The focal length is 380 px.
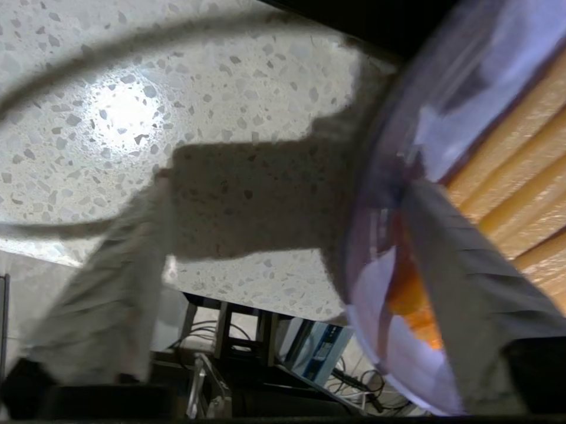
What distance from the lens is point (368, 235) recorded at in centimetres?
13.0

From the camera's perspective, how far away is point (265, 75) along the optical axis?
0.12 metres

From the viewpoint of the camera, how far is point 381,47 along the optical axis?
4.77 inches

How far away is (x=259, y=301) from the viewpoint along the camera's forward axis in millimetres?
155

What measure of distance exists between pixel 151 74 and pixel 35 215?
6.4 centimetres

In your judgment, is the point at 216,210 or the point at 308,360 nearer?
the point at 216,210

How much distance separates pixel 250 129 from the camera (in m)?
0.13

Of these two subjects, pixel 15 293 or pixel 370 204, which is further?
pixel 15 293

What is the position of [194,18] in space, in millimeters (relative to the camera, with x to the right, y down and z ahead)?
(-26, -57, 111)

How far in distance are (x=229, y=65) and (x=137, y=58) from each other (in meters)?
0.03

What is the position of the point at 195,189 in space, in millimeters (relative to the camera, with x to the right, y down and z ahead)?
(-31, -8, 133)

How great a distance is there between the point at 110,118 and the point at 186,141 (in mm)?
25

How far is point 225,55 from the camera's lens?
0.383 feet

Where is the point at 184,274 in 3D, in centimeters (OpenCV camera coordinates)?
(-3.8, 2.4, 14.5)

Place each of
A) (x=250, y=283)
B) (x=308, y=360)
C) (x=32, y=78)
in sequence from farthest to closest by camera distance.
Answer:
(x=308, y=360) > (x=250, y=283) > (x=32, y=78)

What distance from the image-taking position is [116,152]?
123mm

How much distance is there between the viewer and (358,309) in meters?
0.13

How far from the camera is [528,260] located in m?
0.14

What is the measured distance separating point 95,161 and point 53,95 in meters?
0.02

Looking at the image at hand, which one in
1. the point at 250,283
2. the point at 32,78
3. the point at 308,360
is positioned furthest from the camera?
the point at 308,360

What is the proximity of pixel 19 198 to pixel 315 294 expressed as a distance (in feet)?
0.38

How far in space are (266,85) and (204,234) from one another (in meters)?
0.06

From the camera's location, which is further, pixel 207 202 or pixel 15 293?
pixel 15 293
